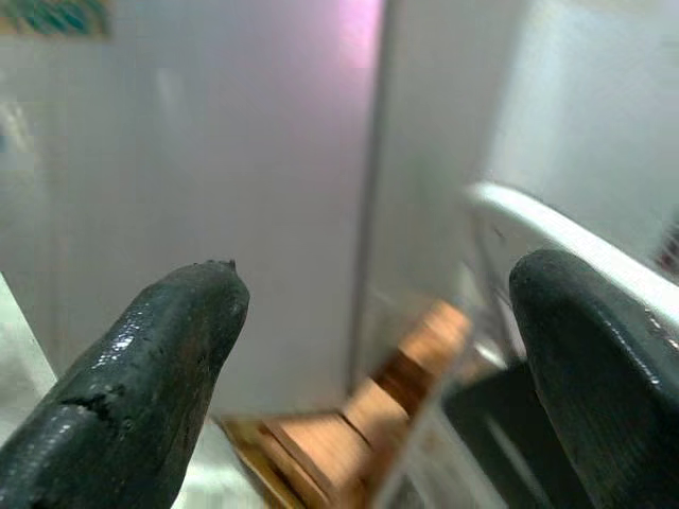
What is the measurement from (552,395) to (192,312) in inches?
2.75

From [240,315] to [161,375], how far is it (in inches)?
1.39

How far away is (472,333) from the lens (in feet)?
1.780

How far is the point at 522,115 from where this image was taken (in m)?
0.753

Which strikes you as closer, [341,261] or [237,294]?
[237,294]

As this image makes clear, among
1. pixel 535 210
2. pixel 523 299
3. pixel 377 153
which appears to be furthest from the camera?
pixel 377 153

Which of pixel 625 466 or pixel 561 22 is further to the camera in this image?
pixel 561 22

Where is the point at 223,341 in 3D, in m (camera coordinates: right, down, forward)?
(-0.023, 0.019, 0.087)

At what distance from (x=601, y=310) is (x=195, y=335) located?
6.8 cm

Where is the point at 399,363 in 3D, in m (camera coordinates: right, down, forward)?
(0.131, 0.241, 0.901)

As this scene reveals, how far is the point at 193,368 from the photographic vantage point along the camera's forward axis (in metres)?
0.072

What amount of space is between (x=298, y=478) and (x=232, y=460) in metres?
0.187

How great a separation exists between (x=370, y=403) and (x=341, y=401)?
7.6 cm

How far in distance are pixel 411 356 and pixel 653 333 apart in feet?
2.806

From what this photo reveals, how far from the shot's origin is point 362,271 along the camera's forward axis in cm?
56.5

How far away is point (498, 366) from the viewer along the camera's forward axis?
60.5cm

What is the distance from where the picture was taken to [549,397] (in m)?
0.084

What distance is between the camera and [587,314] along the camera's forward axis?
0.233 ft

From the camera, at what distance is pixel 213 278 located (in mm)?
85

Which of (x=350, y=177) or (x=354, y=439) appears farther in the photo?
(x=354, y=439)

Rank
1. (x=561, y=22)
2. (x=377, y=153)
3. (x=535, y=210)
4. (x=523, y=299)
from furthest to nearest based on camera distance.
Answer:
1. (x=561, y=22)
2. (x=377, y=153)
3. (x=535, y=210)
4. (x=523, y=299)

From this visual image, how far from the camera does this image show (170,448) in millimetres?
66

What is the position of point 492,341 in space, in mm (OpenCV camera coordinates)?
(208, 124, 569)
